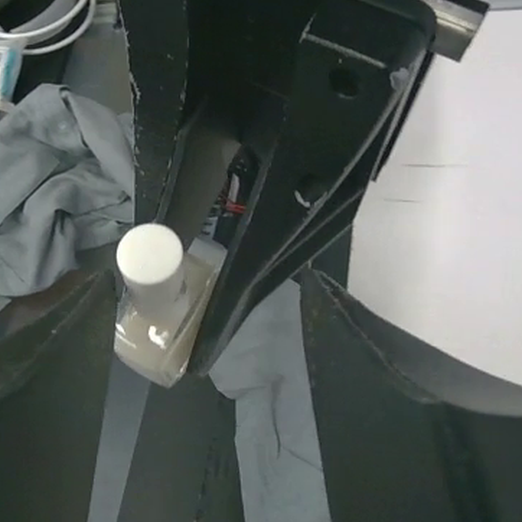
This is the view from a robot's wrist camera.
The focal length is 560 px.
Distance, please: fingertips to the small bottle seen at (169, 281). About 2.0 cm.
